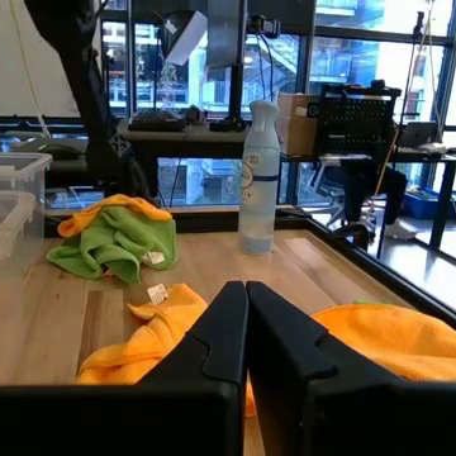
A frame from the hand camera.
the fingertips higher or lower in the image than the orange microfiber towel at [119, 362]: higher
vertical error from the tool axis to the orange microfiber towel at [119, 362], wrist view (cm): down by 16.3
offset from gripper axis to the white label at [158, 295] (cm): left by 7.5 and down by 19.5
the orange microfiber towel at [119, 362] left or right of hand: left
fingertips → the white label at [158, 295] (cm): 40.4
